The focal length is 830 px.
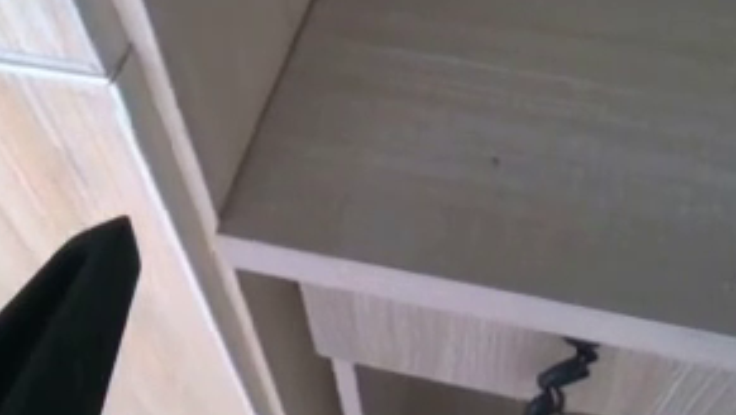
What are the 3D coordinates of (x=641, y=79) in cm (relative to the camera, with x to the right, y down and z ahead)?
(14.2, -6.5, 43.3)

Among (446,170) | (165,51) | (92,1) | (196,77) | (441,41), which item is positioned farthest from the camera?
(441,41)

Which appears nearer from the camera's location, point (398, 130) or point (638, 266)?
point (638, 266)

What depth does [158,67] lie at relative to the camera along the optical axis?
12.02 inches

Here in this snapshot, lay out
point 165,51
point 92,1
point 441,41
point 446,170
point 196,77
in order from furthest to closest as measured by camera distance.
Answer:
point 441,41
point 446,170
point 196,77
point 165,51
point 92,1

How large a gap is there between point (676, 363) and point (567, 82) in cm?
15.3

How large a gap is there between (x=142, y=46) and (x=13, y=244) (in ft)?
0.542

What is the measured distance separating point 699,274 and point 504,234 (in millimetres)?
88

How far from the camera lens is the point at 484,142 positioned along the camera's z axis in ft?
1.350

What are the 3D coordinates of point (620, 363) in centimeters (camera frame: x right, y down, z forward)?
(12.9, 8.0, 41.3)

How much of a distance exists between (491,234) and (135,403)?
320 mm

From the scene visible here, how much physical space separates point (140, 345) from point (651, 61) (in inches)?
12.90

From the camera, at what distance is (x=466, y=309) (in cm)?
38.2

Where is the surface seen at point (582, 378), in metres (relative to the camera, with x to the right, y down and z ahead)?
(0.106, 0.085, 0.399)

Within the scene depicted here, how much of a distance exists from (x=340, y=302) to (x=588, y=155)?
14.8cm

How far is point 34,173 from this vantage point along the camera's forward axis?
13.83 inches

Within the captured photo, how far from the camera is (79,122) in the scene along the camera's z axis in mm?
313

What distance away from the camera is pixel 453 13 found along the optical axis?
0.464m

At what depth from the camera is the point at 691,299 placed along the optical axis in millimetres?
358

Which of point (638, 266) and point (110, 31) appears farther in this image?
point (638, 266)

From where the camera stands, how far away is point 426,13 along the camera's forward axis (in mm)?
464

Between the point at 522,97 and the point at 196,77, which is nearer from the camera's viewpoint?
the point at 196,77

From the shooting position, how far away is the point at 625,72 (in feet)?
1.431
